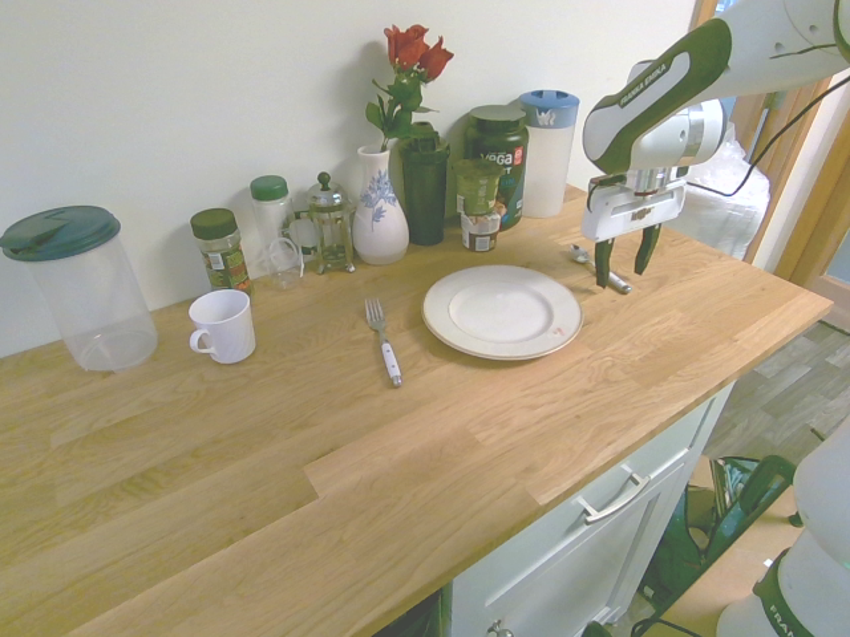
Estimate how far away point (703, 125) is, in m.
0.66
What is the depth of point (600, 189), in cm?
79.5
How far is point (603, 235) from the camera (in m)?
0.82
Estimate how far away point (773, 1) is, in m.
0.45
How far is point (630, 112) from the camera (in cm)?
61.3
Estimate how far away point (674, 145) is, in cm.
66.4
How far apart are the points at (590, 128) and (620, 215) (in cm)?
18.7
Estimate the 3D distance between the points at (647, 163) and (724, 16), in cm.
20.6
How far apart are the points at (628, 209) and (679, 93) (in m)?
0.30
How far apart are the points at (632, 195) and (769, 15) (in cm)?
36.3
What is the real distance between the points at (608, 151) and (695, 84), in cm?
14.9
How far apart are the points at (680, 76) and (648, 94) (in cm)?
4.8
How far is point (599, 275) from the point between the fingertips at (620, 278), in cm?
5.3
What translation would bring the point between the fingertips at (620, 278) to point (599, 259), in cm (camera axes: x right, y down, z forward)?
-5.3, -2.8, -4.5
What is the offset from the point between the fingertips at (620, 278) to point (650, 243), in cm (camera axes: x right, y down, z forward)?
4.1, -5.8, -2.4
